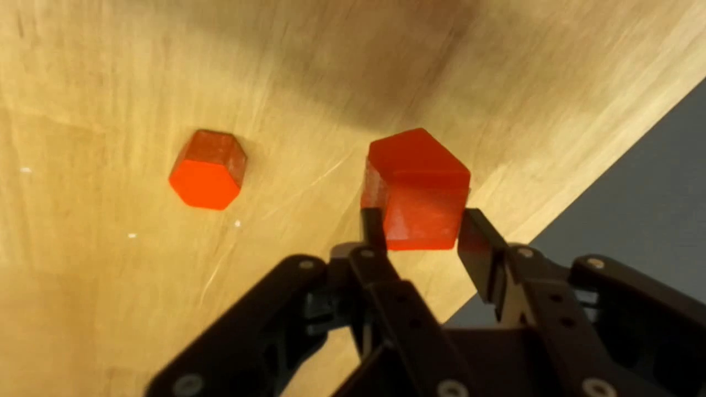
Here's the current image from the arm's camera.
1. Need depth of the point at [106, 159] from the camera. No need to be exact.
Roughly 25 cm from the viewpoint.
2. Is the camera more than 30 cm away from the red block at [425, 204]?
No.
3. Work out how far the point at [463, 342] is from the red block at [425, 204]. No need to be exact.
That's roughly 7 cm.
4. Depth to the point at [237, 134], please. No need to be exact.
Approximately 24 cm.
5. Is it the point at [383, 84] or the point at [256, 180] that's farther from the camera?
The point at [256, 180] is further.
